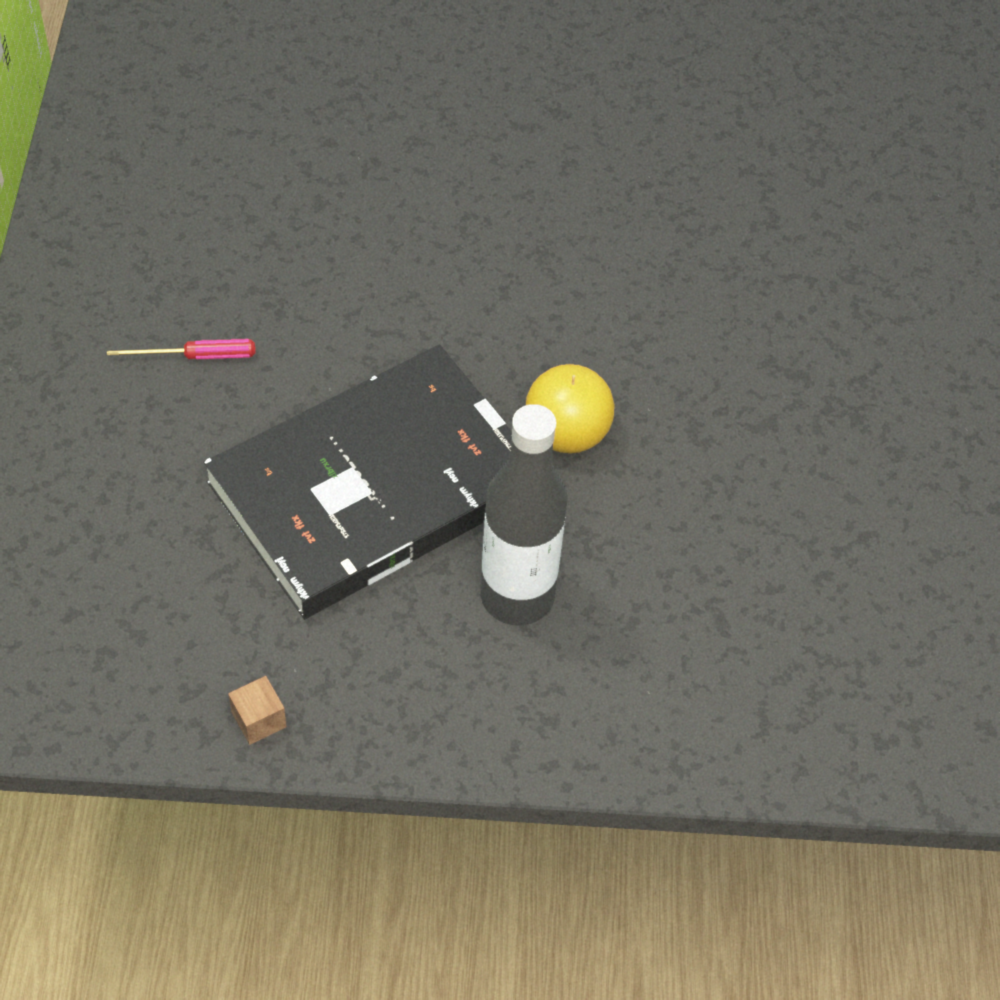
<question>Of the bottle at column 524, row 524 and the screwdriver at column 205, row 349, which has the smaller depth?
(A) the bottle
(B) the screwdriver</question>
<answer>(A)</answer>
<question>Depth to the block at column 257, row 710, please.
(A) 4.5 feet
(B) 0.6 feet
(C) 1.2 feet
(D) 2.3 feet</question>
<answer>(A)</answer>
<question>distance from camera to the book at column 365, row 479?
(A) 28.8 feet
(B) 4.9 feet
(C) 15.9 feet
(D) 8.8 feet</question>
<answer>(B)</answer>
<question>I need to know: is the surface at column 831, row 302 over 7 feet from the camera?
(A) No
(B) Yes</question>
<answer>(A)</answer>
